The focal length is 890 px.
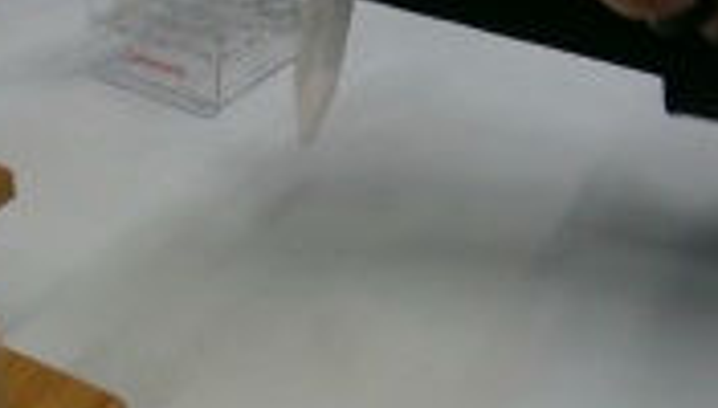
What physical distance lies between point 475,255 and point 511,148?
0.341 feet

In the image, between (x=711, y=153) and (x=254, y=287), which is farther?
(x=711, y=153)

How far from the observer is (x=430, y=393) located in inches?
12.02

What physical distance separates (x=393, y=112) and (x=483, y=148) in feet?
0.182

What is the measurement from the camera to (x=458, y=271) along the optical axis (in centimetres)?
37.1

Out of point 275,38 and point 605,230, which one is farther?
point 275,38

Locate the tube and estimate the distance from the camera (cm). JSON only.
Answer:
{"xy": [324, 51], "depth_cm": 30.0}

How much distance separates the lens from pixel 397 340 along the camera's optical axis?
0.329m

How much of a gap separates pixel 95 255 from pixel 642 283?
8.93 inches

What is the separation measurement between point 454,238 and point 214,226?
4.11 inches

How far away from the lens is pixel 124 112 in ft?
1.487

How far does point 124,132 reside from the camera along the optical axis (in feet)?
1.427

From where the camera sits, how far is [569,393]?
1.029ft

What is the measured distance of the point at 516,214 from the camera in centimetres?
41.4

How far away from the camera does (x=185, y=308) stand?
32.9 centimetres

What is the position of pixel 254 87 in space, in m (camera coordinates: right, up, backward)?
(-0.057, 0.062, -0.494)

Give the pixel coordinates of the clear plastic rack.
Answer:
[197,18]

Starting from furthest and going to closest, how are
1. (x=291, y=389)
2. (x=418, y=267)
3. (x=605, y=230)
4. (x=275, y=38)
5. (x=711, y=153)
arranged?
(x=275, y=38) → (x=711, y=153) → (x=605, y=230) → (x=418, y=267) → (x=291, y=389)

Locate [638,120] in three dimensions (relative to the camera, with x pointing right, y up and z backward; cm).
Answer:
(15.7, 4.6, -51.8)
